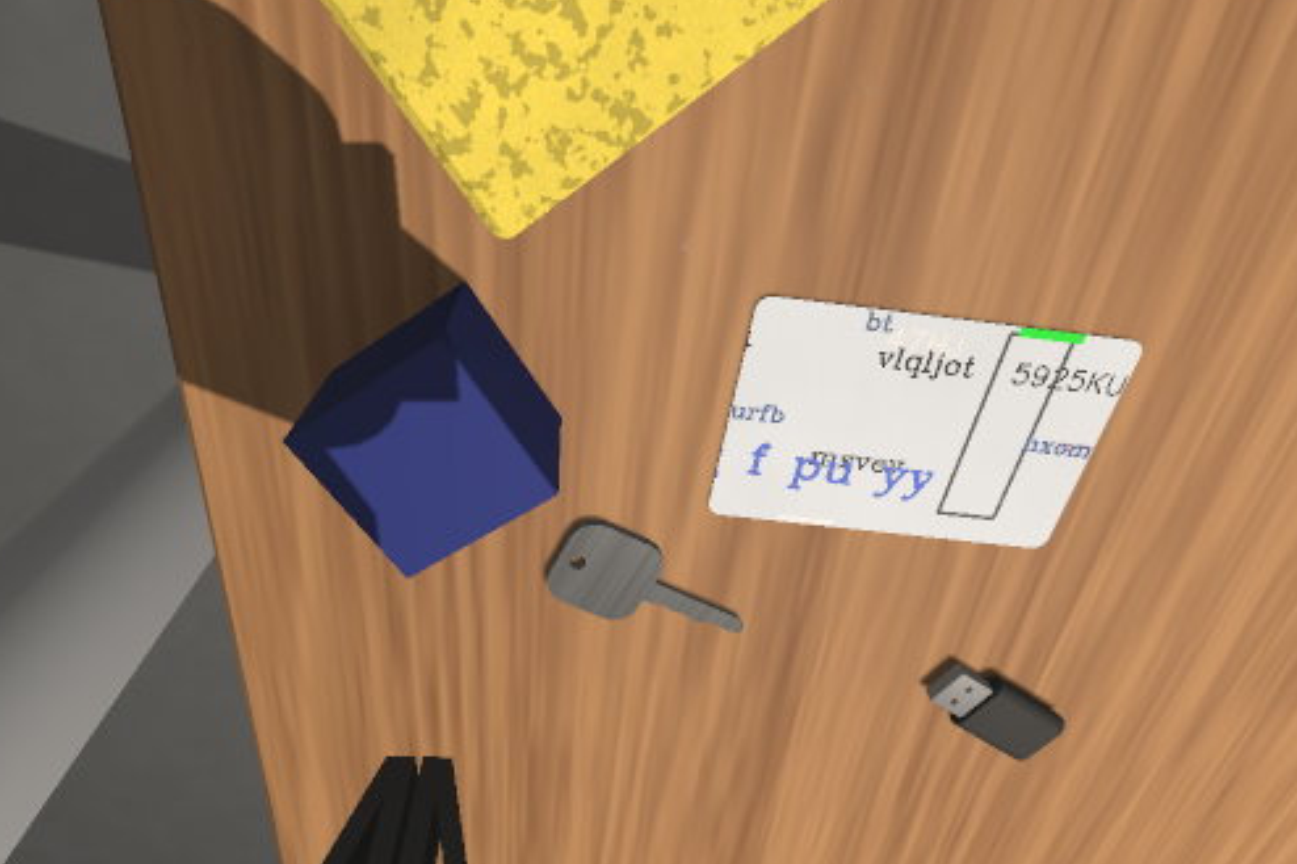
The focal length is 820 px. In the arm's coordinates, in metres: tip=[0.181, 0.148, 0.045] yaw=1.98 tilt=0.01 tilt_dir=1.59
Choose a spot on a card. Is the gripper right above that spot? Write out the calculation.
Card: at (914, 421)
Spot straight below the gripper: (477, 506)
Gap right in the image: about 0.102 m
Gap up in the image: about 0.024 m
Image right, in the arm's axes = (cos(yaw), sin(yaw)) = (cos(1.98), sin(1.98)) = (-0.398, 0.917)
Image up, in the arm's axes = (-sin(yaw), cos(yaw)) = (-0.917, -0.398)
Move = gap right * image right + gap up * image up = 0.102 * (-0.398, 0.917) + 0.024 * (-0.917, -0.398) = (-0.063, 0.084) m
New position = tip + move = (0.181, 0.148) + (-0.063, 0.084) = (0.118, 0.232) m
Distance to move = sqrt((-0.063)^2 + 0.084^2) = 0.105 m
Lined up (within 0.02 m)? 0.105 >= 0.02, so no
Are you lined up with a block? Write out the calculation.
Block: at (431, 434)
Spot straight below the gripper: (477, 506)
Gap right in the image: about -0.002 m
Gap up in the image: about 0.037 m
Image right, in the arm's axes = (cos(yaw), sin(yaw)) = (cos(1.98), sin(1.98)) = (-0.398, 0.917)
Image up, in the arm's axes = (-sin(yaw), cos(yaw)) = (-0.917, -0.398)
Move = gap right * image right + gap up * image up = -0.002 * (-0.398, 0.917) + 0.037 * (-0.917, -0.398) = (-0.033, -0.017) m
New position = tip + move = (0.181, 0.148) + (-0.033, -0.017) = (0.148, 0.131) m
Distance to move = sqrt((-0.033)^2 + (-0.017)^2) = 0.037 m
Lined up (within 0.02 m)? 0.037 >= 0.02, so no
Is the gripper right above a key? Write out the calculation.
Key: at (623, 576)
Spot straight below the gripper: (477, 506)
Gap right in the image: about 0.037 m
Gap up in the image: about -0.018 m
Image right, in the arm's axes = (cos(yaw), sin(yaw)) = (cos(1.98), sin(1.98)) = (-0.398, 0.917)
Image up, in the arm's axes = (-sin(yaw), cos(yaw)) = (-0.917, -0.398)
Move = gap right * image right + gap up * image up = 0.037 * (-0.398, 0.917) + (-0.018) * (-0.917, -0.398) = (0.002, 0.041) m
New position = tip + move = (0.181, 0.148) + (0.002, 0.041) = (0.183, 0.189) m
Distance to move = sqrt(0.002^2 + 0.041^2) = 0.041 m
Lined up (within 0.02 m)? 0.041 >= 0.02, so no
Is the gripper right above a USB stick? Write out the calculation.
USB stick: at (996, 712)
Spot straight below the gripper: (477, 506)
Gap right in the image: about 0.141 m
Gap up in the image: about -0.059 m
Image right, in the arm's axes = (cos(yaw), sin(yaw)) = (cos(1.98), sin(1.98)) = (-0.398, 0.917)
Image up, in the arm's axes = (-sin(yaw), cos(yaw)) = (-0.917, -0.398)
Move = gap right * image right + gap up * image up = 0.141 * (-0.398, 0.917) + (-0.059) * (-0.917, -0.398) = (-0.002, 0.153) m
New position = tip + move = (0.181, 0.148) + (-0.002, 0.153) = (0.179, 0.301) m
Distance to move = sqrt((-0.002)^2 + 0.153^2) = 0.153 m
Lined up (within 0.02 m)? 0.153 >= 0.02, so no
